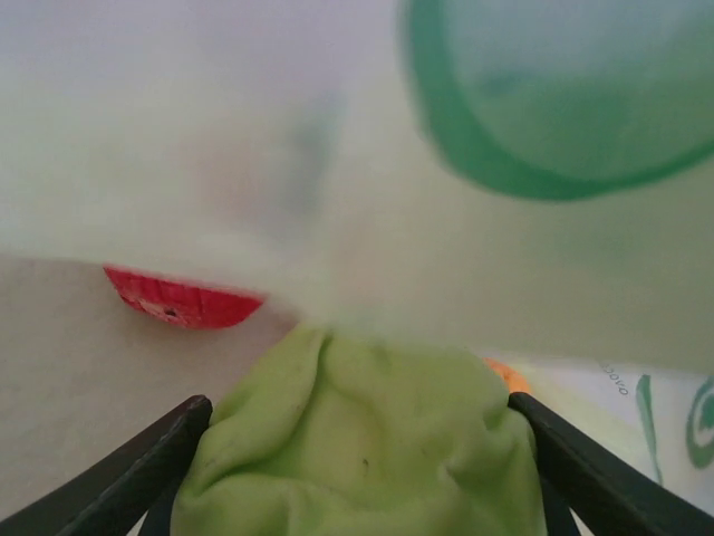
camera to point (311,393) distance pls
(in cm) Point (311,393) sits about 8.9 centimetres away.
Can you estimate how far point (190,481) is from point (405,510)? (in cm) It comes to 3.9 centimetres.
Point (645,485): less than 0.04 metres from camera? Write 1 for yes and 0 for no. 0
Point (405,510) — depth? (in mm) Somewhere near 69 millimetres.
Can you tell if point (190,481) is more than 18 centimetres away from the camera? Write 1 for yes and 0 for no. 0
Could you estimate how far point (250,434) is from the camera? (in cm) Point (250,434) sits about 7.9 centimetres away.
